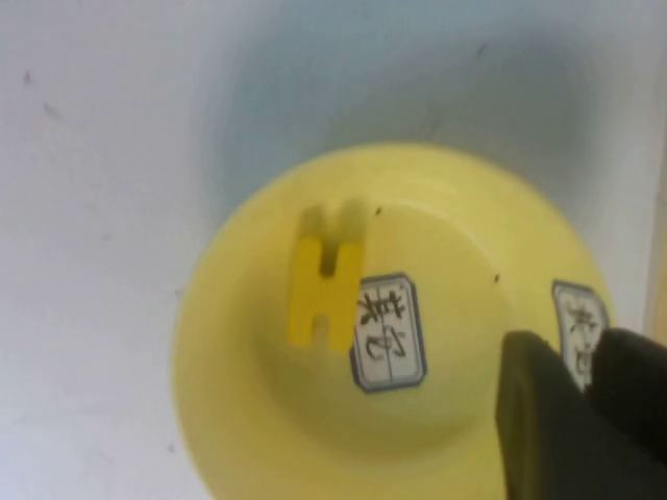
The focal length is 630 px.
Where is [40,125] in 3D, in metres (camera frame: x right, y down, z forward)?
(-0.097, -0.045, 0.215)

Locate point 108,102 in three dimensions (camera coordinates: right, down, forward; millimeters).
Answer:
(-73, -52, 213)

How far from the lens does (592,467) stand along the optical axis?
0.07 metres

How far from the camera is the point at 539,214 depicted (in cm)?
17.6

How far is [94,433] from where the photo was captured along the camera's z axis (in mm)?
230

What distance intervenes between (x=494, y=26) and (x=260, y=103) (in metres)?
0.08

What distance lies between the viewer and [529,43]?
205mm

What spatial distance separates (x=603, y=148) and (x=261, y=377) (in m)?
0.14

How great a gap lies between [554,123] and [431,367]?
0.09 m

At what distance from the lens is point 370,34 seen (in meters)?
0.21

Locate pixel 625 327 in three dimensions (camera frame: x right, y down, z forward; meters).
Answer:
(0.102, 0.024, 0.216)

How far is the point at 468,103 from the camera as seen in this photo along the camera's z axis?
0.685 feet

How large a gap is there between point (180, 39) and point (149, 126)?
0.03 m

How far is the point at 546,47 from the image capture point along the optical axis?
20.5 cm

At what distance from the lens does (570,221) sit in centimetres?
21.3

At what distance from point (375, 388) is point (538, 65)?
11.9 centimetres

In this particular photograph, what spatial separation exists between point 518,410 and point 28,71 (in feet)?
0.64

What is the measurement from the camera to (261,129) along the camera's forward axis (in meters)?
0.21
